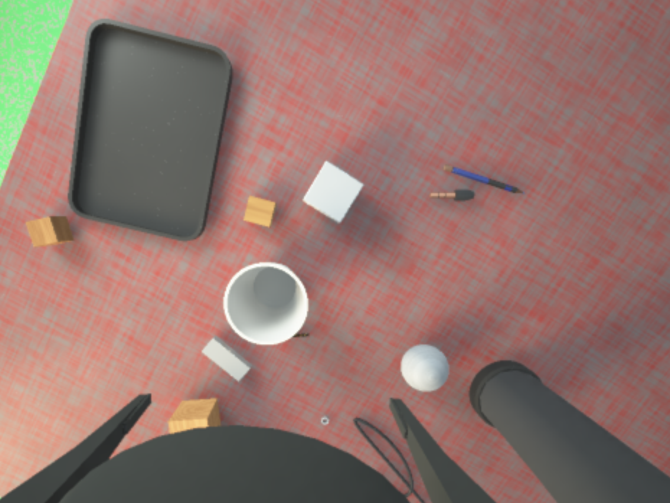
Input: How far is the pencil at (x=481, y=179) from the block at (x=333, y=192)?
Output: 18 centimetres
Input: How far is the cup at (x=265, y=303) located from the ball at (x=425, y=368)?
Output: 21 centimetres
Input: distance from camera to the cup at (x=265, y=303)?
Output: 45 centimetres
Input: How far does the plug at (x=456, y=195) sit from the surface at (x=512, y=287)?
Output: 14 centimetres
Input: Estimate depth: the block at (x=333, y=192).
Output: 40 centimetres
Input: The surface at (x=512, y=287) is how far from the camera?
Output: 48 centimetres
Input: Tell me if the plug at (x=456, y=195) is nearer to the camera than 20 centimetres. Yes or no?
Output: No
